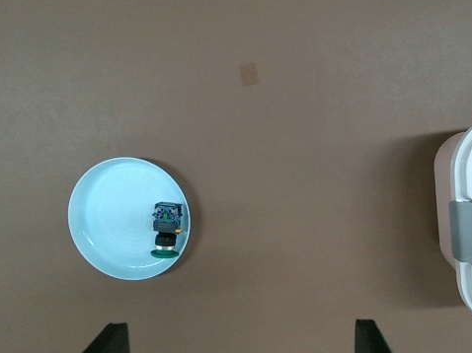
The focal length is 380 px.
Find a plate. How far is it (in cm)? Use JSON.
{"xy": [109, 230], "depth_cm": 58.0}
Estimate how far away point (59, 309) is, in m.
0.607
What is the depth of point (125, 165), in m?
0.564
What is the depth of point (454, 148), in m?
0.412
